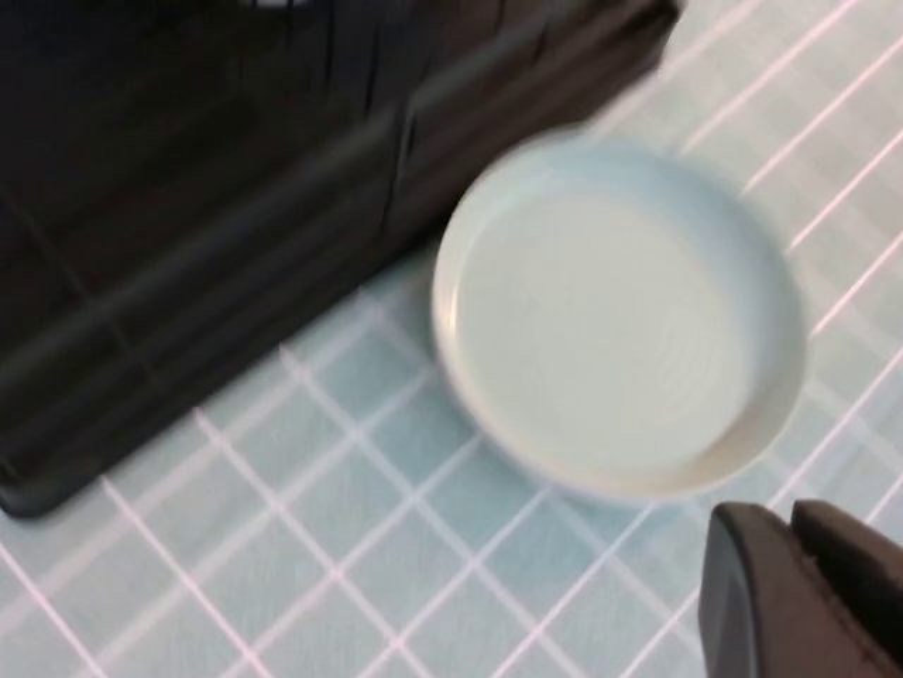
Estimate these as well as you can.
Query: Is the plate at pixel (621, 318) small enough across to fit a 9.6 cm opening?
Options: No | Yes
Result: No
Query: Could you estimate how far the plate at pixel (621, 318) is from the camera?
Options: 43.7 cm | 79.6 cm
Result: 43.7 cm
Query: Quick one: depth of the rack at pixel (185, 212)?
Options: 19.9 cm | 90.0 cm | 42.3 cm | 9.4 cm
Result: 42.3 cm
